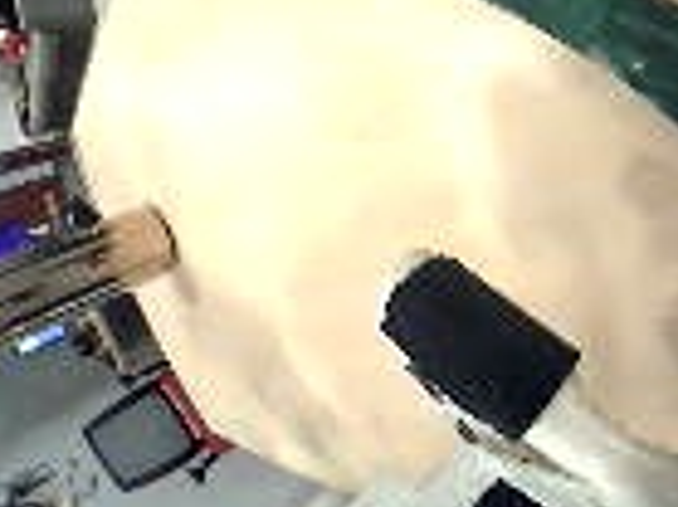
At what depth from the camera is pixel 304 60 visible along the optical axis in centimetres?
23.4

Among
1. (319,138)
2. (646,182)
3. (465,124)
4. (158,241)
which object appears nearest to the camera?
(646,182)

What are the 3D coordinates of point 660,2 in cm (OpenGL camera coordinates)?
(11.3, 8.1, -8.0)

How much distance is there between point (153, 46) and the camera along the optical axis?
35.8cm

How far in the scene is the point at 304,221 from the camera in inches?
11.86

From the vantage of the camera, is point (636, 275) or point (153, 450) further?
point (153, 450)

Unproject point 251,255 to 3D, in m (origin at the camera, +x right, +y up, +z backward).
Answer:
(-0.089, -0.004, -0.377)

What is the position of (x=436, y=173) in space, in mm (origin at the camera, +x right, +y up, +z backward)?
(57, 46, -208)

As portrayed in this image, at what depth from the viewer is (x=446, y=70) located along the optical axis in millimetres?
177

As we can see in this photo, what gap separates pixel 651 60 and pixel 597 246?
0.102 meters

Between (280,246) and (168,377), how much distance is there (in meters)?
1.836

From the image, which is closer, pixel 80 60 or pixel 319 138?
pixel 319 138

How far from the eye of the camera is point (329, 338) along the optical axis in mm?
347

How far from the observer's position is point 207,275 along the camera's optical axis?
46.6 cm

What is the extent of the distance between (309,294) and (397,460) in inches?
7.96

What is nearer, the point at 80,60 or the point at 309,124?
the point at 309,124

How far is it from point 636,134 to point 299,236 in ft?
0.820

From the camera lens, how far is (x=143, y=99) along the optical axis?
1.367 ft

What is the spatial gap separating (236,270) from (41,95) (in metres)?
3.428

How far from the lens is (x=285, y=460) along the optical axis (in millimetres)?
584

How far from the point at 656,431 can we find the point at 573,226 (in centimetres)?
15.9

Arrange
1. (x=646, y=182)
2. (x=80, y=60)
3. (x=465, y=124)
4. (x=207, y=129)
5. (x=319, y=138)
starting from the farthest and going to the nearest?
(x=80, y=60), (x=207, y=129), (x=319, y=138), (x=465, y=124), (x=646, y=182)

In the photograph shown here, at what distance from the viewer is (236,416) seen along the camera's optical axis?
636 mm
